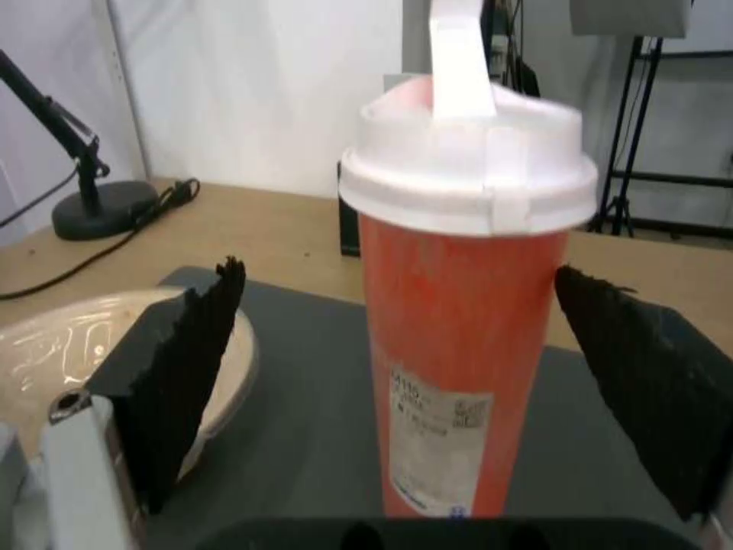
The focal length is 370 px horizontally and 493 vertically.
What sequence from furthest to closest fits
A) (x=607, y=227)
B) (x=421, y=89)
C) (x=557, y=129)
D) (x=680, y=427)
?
(x=607, y=227) → (x=421, y=89) → (x=557, y=129) → (x=680, y=427)

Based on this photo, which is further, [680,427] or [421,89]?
[421,89]

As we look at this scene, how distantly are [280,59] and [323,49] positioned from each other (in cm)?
7.9

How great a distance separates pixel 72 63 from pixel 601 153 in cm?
284.9

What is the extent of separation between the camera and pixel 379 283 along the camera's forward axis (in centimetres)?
12.4

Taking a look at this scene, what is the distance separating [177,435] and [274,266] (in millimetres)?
398

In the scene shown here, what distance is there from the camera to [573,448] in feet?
0.830

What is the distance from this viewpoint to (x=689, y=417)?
0.251ft

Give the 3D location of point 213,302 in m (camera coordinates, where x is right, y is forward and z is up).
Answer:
(-0.042, 0.102, -0.006)

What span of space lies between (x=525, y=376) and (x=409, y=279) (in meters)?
0.055

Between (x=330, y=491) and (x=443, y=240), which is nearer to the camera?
(x=443, y=240)

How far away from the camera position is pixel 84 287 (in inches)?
17.03

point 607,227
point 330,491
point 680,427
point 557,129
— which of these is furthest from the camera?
point 607,227

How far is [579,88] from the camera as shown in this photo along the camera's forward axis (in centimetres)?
248.2

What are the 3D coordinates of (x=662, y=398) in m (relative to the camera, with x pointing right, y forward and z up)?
(0.066, 0.082, -0.021)

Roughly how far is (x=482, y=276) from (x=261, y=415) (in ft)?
0.748

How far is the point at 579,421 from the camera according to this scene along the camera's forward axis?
0.270 meters

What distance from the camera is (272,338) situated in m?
0.356

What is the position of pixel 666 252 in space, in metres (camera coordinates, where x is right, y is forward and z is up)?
(0.379, 0.464, 0.020)

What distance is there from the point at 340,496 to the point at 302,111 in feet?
1.697

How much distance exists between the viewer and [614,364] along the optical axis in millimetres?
97

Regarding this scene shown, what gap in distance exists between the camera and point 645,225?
2498 millimetres
